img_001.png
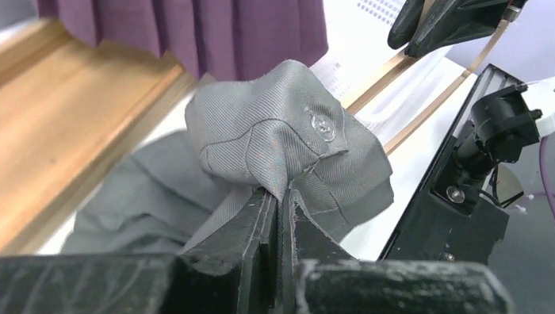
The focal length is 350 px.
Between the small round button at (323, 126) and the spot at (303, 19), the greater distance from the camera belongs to the spot at (303, 19).
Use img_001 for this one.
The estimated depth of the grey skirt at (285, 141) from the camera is 14.3 cm.
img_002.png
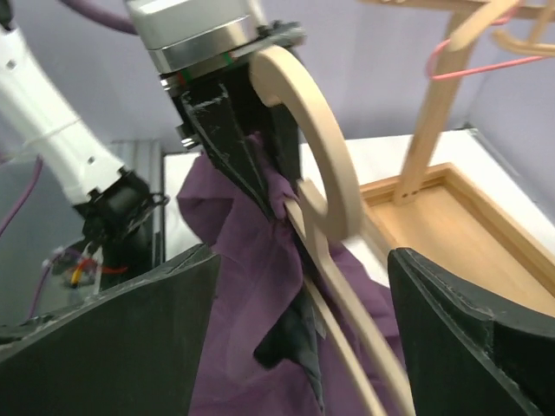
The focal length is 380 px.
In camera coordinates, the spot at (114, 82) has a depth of 68.6 cm.
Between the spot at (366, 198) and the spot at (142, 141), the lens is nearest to the spot at (366, 198).
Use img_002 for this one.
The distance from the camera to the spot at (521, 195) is 72.3 cm.
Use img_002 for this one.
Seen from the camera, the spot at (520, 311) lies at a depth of 7.7 cm.
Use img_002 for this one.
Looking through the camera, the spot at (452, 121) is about 91.8 cm away.
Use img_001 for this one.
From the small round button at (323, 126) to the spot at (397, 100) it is 48.7 cm.
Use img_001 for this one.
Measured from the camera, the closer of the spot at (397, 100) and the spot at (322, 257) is the spot at (322, 257).
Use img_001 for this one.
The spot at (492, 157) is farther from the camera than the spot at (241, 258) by 42.4 cm.
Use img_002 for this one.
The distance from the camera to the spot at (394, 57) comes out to 75.3 cm.
